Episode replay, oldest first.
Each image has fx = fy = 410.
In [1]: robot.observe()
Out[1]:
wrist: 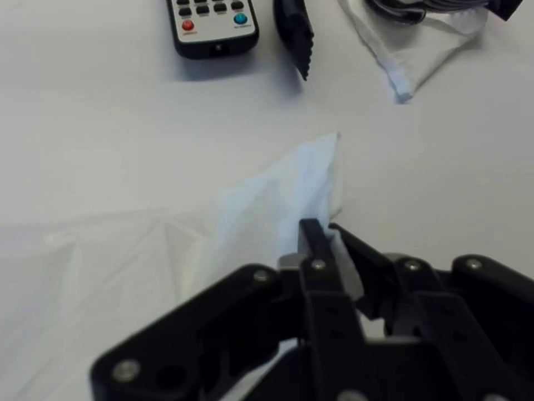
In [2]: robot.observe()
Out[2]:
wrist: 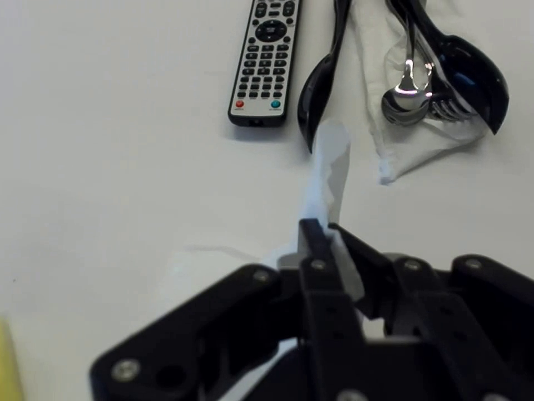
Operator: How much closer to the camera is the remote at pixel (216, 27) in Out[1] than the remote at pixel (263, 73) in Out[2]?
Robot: 11.8 centimetres
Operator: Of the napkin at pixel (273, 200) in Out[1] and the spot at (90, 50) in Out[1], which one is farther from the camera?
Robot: the spot at (90, 50) in Out[1]
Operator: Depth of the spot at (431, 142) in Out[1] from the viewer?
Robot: 25.2 centimetres
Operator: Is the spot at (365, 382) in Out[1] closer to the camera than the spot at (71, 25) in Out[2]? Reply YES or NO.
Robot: YES
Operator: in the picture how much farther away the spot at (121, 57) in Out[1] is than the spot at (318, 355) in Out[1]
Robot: 17.9 centimetres
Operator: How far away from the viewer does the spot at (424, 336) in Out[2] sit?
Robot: 9.1 centimetres
